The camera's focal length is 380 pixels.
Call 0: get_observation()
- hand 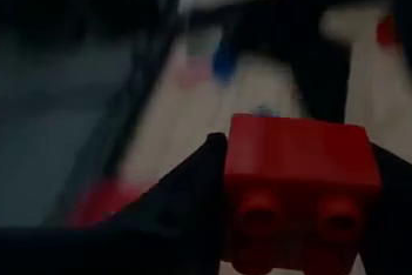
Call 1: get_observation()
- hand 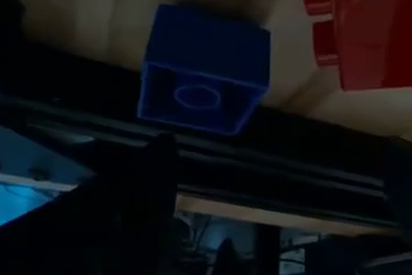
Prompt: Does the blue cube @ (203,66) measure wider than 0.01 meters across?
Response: yes

